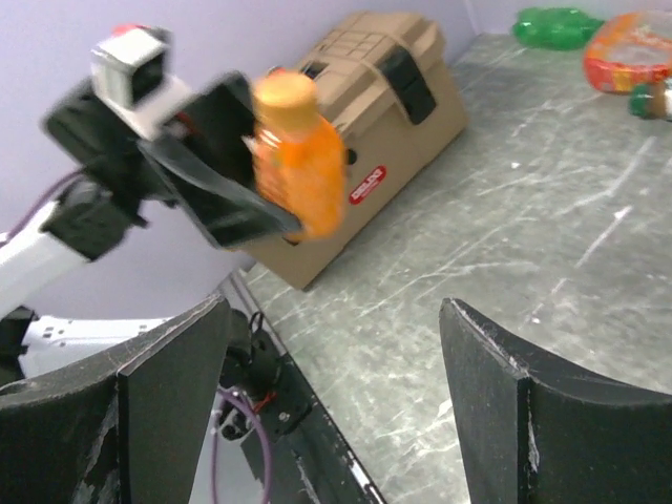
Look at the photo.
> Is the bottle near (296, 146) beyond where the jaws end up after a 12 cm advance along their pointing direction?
Yes
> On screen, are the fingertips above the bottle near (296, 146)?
No
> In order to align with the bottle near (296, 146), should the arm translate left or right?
Left
